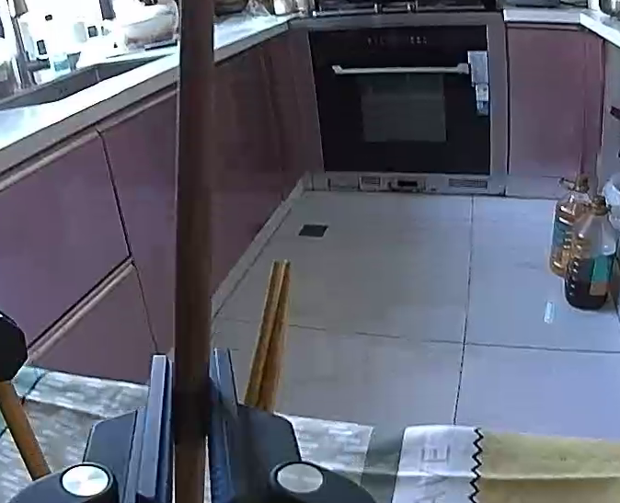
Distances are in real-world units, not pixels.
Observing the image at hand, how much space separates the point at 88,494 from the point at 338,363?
1.522 m

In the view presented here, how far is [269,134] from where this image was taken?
85.08 inches

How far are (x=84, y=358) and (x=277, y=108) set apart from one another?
1.426 meters

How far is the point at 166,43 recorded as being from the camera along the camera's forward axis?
6.195ft

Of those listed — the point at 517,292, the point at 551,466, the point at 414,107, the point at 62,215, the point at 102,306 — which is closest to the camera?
the point at 551,466

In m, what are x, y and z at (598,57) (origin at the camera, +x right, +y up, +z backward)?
(1.149, 0.709, -1.888)

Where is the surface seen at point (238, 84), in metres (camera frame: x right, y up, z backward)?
(-0.231, 0.571, -1.863)

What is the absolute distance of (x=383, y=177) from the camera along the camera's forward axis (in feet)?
8.244

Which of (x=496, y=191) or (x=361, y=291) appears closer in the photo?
(x=361, y=291)

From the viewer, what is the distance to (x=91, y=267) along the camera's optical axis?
1.138 meters

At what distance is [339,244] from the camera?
7.087 feet

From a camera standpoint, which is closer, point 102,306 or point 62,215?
point 62,215

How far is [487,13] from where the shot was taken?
2037mm

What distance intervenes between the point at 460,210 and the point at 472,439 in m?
2.064

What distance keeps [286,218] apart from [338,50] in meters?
0.747

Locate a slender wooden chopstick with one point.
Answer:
[195, 150]

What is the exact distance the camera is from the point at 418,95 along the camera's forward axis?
2.286 metres

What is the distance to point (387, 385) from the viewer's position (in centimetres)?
147.5
